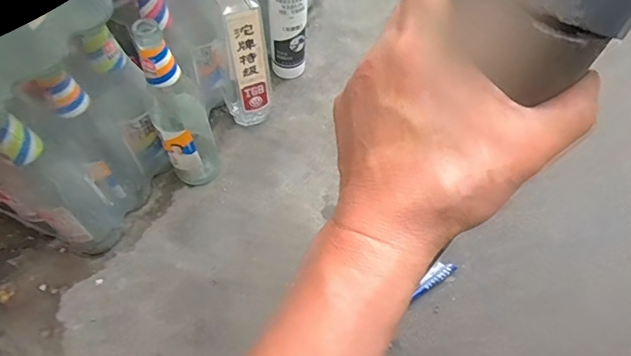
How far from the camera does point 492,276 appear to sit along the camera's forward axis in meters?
0.621

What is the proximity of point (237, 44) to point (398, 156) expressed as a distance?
1.446ft

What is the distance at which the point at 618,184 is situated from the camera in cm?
70.2

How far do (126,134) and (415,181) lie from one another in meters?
0.471

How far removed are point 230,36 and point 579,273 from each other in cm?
58.4

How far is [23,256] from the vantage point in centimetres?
59.7

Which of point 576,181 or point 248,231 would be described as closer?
point 248,231

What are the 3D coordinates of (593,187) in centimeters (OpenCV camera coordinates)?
(43.7, 1.5, 69.7)

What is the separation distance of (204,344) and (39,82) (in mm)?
353

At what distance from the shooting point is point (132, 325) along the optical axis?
0.562 m

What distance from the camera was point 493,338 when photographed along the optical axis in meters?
0.580

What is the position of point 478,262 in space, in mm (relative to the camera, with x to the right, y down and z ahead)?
(231, 119, 628)

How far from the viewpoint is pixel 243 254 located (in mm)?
618

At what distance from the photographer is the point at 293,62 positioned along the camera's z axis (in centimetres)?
75.1

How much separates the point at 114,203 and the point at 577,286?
645 millimetres

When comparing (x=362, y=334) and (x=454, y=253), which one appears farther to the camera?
(x=454, y=253)

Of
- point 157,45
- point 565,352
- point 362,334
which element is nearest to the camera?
point 362,334

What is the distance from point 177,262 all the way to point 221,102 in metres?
0.261

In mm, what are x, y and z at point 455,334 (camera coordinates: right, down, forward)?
(182, 204, 579)

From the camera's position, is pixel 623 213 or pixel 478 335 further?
pixel 623 213

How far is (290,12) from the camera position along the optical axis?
2.151ft

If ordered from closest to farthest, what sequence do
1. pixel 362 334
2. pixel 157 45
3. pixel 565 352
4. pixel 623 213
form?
pixel 362 334
pixel 157 45
pixel 565 352
pixel 623 213

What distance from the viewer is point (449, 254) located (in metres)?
0.625
